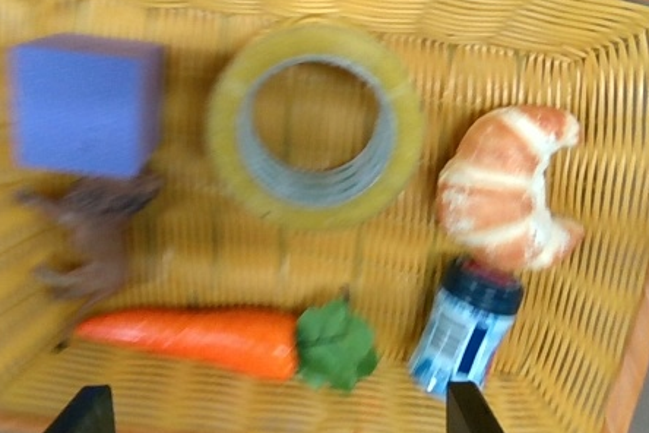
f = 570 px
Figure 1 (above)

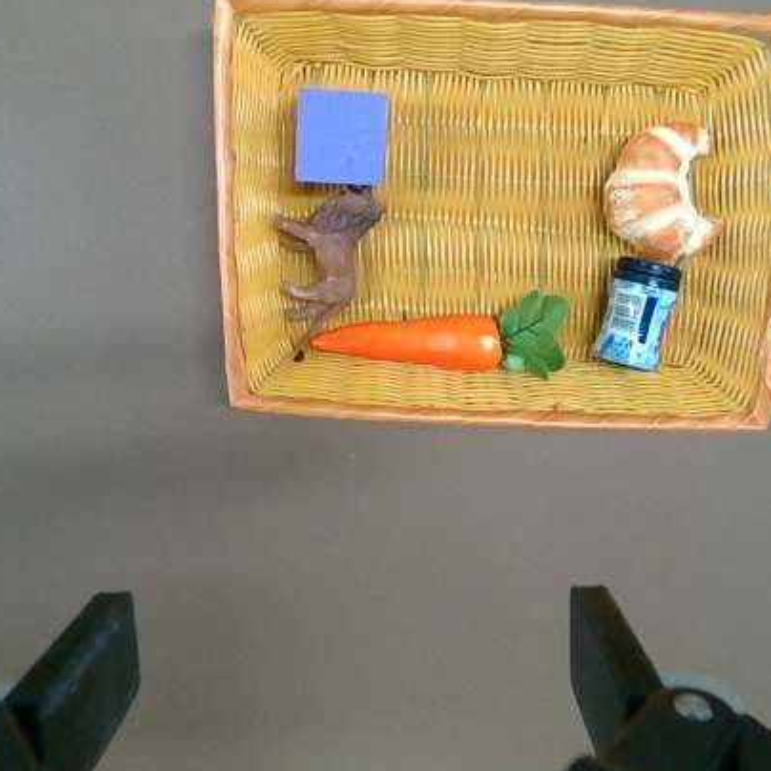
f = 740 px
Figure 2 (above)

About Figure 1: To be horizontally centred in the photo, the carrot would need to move right.
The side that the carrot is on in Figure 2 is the right.
